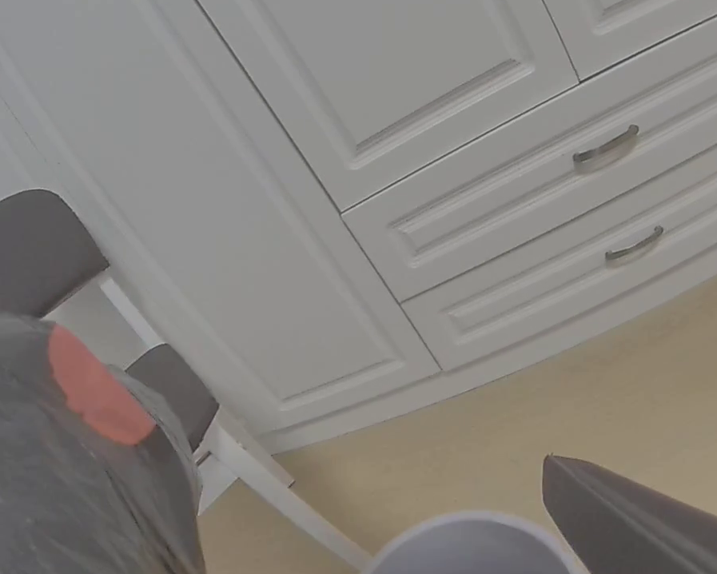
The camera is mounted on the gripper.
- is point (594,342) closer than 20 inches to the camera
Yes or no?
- No.
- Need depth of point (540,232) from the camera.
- 24.1 inches.
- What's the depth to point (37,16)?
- 18.6 inches.
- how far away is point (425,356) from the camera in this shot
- 29.9 inches.
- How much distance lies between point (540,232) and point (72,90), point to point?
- 30.8 inches.
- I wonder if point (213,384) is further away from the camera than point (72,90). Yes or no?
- Yes.
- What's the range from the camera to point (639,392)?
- 23.1 inches.
